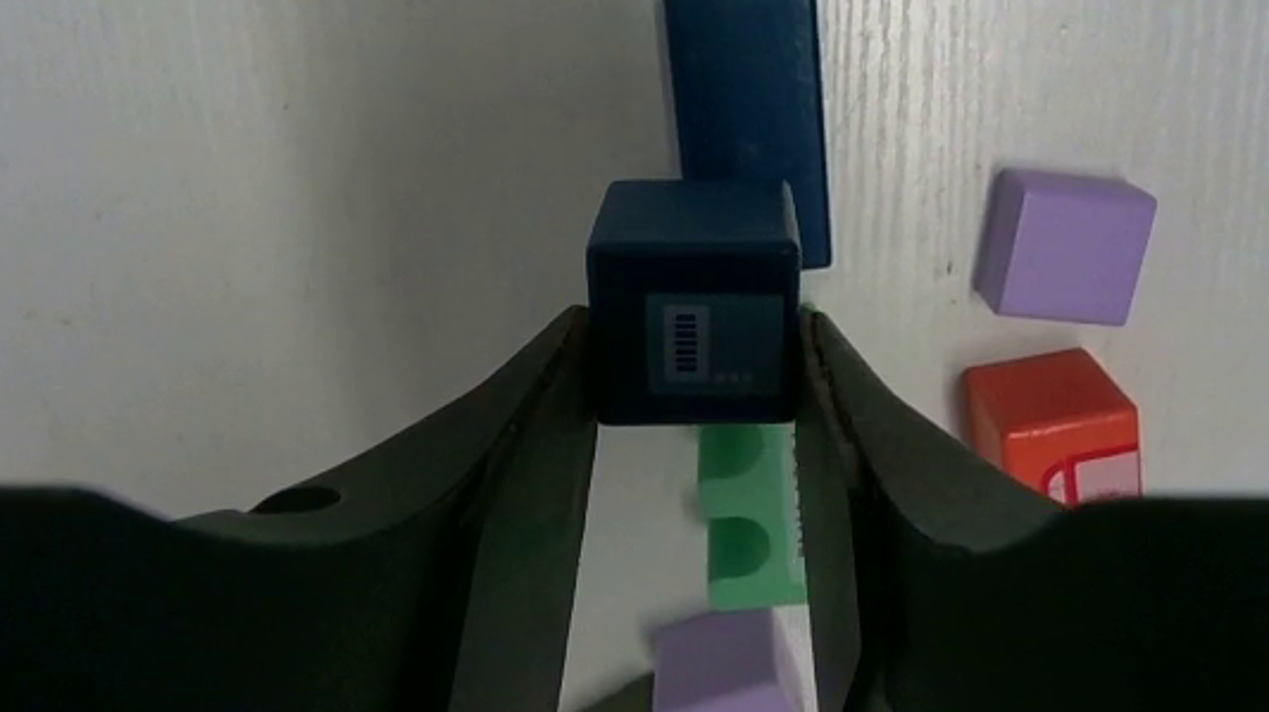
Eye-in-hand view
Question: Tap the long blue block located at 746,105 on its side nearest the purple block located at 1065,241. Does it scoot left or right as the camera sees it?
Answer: left

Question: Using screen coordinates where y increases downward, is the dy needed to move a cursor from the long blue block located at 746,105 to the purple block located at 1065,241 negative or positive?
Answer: positive

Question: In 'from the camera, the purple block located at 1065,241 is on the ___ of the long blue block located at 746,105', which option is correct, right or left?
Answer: right

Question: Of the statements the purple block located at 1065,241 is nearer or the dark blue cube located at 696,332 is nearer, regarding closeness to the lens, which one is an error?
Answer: the purple block is nearer

